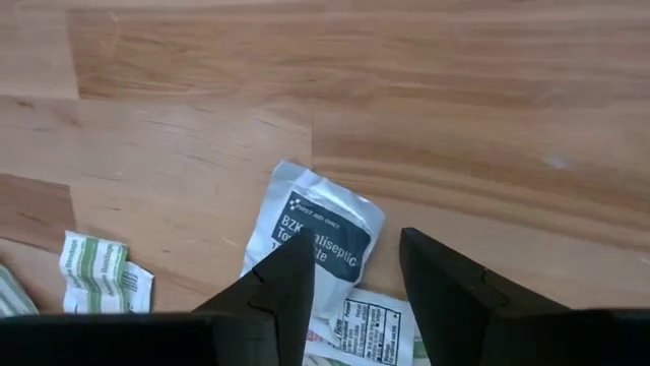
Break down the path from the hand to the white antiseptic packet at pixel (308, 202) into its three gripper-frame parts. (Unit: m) left: 0.019 metres, up: 0.008 metres and forward: 0.011 metres
